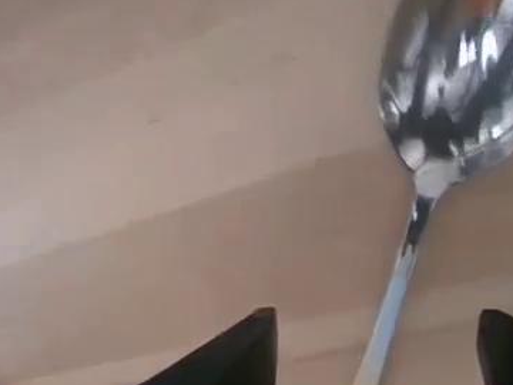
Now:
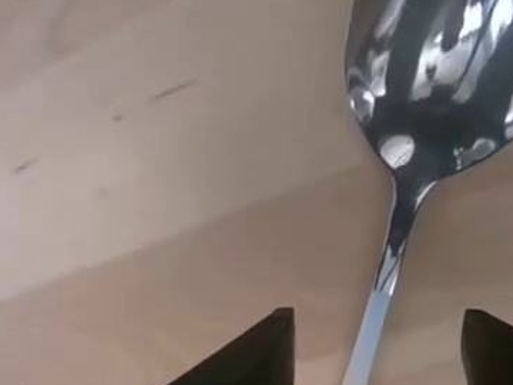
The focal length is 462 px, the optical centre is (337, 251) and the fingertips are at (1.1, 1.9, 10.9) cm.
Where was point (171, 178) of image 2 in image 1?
[255, 138]
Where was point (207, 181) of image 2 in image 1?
[281, 141]
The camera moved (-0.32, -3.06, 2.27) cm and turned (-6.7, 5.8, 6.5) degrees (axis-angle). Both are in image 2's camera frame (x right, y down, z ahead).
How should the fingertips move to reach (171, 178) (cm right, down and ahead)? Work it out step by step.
In image 1: (255, 138)
Lens distortion: small
Without the rotation = (255, 138) rotated by (6.7, -5.8, -6.5) degrees = (185, 89)
Disparity in y = 89 − 178 = -89 px
Pixels from centre = 89 − 251 = -162 px
Depth = (focal length × move down − pixels from centre × move ahead) ÷ disparity = (462 × (-3.06) − (-162) × 2.27) ÷ (-89) = (-1413.72 − (-367.74)) ÷ (-89) = -1045.98 ÷ (-89) = 11.8 cm
Right of the camera = (x − centre x) × depth ÷ focal length = (171 − 337) × 11.8 ÷ 462 = -4.2 cm
Down from the camera = (y − centre y) × depth ÷ focal length = (178 − 251) × 11.8 ÷ 462 = -1.9 cm
Offset = (right, down, depth) − fingertips = (-4.2, -1.9, 11.8) − (1.1, 1.9, 10.9) = (-5.3, -3.8, 0.9) cm
Would closing now pinch that exact spot? no
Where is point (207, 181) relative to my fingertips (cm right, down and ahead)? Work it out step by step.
In image 1: (281, 141)
Lens distortion: small
Without the rotation = (281, 141) rotated by (6.7, -5.8, -6.5) degrees = (214, 90)
Disparity in y = 90 − 181 = -91 px
Pixels from centre = 90 − 251 = -161 px
Depth = (focal length × move down − pixels from centre × move ahead) ÷ disparity = (462 × (-3.06) − (-161) × 2.27) ÷ (-91) = (-1413.72 − (-365.47)) ÷ (-91) = -1048.25 ÷ (-91) = 11.5 cm
Right of the camera = (x − centre x) × depth ÷ focal length = (207 − 337) × 11.5 ÷ 462 = -3.2 cm
Down from the camera = (y − centre y) × depth ÷ focal length = (181 − 251) × 11.5 ÷ 462 = -1.7 cm
Offset = (right, down, depth) − fingertips = (-3.2, -1.7, 11.5) − (1.1, 1.9, 10.9) = (-4.3, -3.6, 0.6) cm
Would closing now pinch that exact spot? no
